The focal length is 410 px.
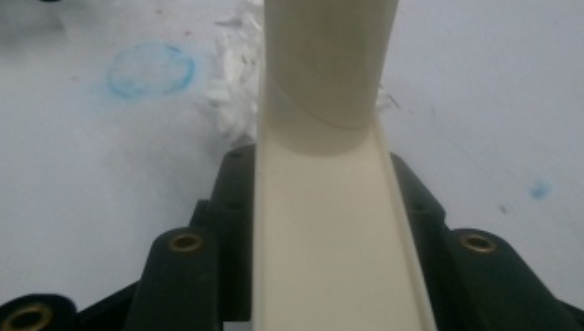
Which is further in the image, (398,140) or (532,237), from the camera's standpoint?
(398,140)

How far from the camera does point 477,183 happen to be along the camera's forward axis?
195 mm

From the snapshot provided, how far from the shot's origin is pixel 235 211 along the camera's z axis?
8.3 centimetres

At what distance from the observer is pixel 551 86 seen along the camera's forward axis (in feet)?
0.767

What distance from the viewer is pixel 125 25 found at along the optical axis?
246mm

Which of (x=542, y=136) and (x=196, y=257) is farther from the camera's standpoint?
(x=542, y=136)

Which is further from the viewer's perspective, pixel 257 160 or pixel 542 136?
pixel 542 136

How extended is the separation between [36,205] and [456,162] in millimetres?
199

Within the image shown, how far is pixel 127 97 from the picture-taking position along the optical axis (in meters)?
0.214

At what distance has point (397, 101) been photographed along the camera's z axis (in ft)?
0.725

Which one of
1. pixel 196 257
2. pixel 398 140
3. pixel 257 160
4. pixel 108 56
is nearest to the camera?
pixel 196 257

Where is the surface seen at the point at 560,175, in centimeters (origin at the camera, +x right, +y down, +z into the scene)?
(13.0, 0.5, 20.0)

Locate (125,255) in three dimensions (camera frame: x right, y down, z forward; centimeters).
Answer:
(-7.0, 3.8, 16.7)

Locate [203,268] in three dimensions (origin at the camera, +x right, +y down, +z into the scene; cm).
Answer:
(-1.4, 1.7, 6.5)

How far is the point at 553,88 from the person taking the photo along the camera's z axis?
0.765ft

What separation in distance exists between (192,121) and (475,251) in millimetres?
164

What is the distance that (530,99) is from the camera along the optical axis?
0.747 feet

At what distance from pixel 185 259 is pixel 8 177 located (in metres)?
0.165

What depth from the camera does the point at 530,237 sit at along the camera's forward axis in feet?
0.595

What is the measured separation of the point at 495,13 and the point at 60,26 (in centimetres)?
27.7

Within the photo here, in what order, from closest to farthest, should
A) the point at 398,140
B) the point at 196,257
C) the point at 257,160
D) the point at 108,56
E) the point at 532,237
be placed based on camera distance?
the point at 196,257, the point at 257,160, the point at 532,237, the point at 398,140, the point at 108,56

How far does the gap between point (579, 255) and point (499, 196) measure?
3.9 centimetres

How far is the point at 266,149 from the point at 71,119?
6.21 inches
